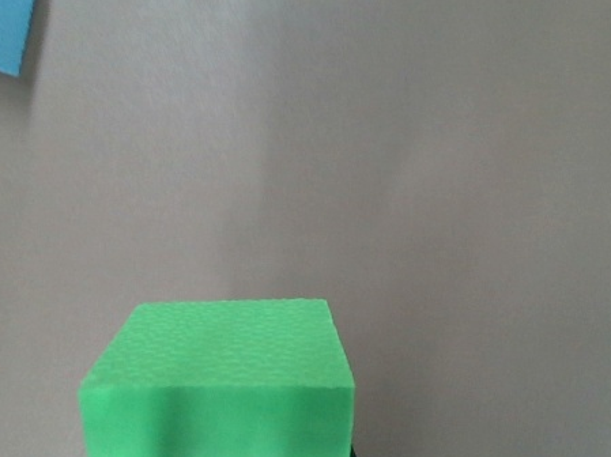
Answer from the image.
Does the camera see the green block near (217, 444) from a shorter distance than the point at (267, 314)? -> yes
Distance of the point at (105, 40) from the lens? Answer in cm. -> 26.8cm
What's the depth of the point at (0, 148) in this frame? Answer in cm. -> 27.0cm
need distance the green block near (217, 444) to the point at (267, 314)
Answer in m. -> 0.045m
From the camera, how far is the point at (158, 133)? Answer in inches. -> 10.9in
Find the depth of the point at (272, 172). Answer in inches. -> 11.2in
